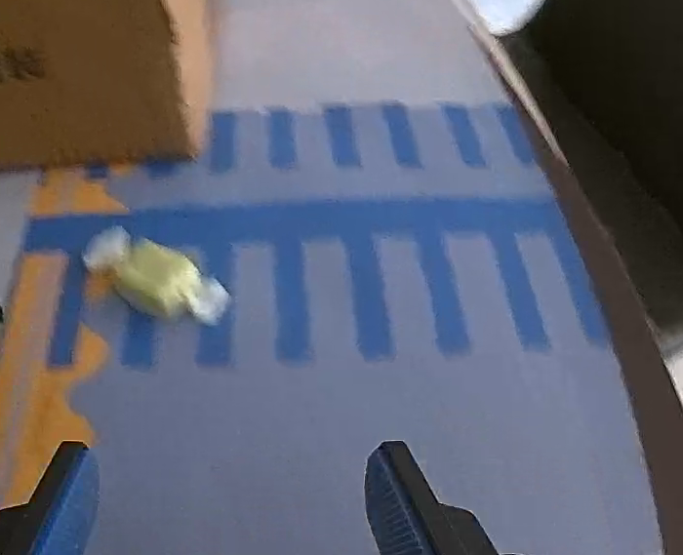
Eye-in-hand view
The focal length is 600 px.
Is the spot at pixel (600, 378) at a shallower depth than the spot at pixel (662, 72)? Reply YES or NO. YES
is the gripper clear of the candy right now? Yes, the candy is lying away from both fingers.
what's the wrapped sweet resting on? It's on the grey cloth-like surface with blue and orange markings.
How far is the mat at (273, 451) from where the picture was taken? 6.0 in
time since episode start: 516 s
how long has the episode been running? It's been running for 516 s.
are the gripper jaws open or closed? open
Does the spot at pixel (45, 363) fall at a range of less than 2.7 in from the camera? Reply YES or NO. NO
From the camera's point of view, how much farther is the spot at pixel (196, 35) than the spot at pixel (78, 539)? 4.3 in
